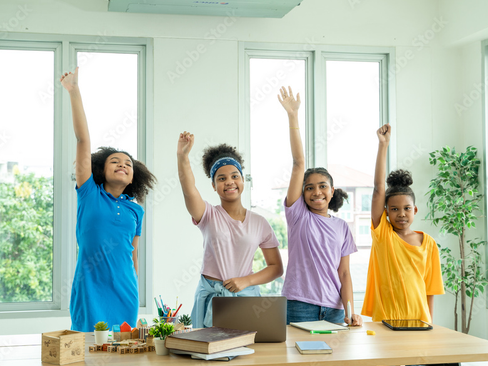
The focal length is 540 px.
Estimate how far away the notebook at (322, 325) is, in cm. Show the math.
Edge pixels: (294, 326), (348, 327)
Actual size ≈ 21.1 cm
Size in the image = √((348 - 294)² + (327 - 326)²) = 54 px
Depth = focal length × actual size / size in the image = 540 × 21.1 / 54 = 211.0 cm
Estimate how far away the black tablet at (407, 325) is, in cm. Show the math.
Edge pixels: (385, 325), (431, 325)
Actual size ≈ 18.6 cm
Size in the image = 431 - 385 = 46 px
Depth = focal length × actual size / size in the image = 540 × 18.6 / 46 = 218.3 cm
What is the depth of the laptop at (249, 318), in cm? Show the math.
Edge pixels: (212, 318), (286, 319)
Actual size ≈ 26.4 cm
Size in the image = √((286 - 212)² + (319 - 318)²) = 74 px
Depth = focal length × actual size / size in the image = 540 × 26.4 / 74 = 192.6 cm
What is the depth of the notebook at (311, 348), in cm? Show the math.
Edge pixels: (296, 347), (330, 347)
Actual size ≈ 11.5 cm
Size in the image = 330 - 296 = 34 px
Depth = focal length × actual size / size in the image = 540 × 11.5 / 34 = 182.6 cm
